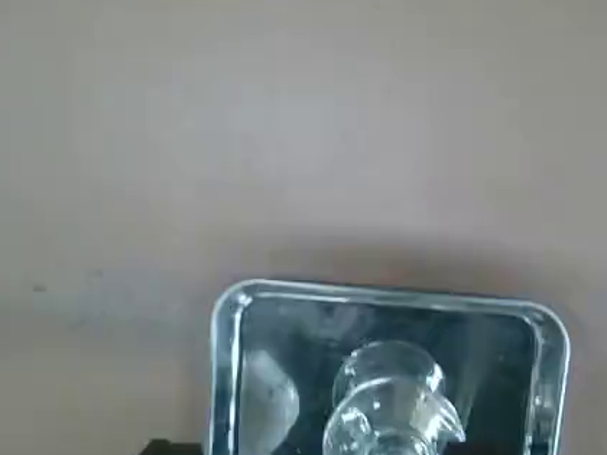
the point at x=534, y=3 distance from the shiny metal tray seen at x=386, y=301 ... 18.9 cm
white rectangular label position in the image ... white rectangular label not visible
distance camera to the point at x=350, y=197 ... 33.1 cm
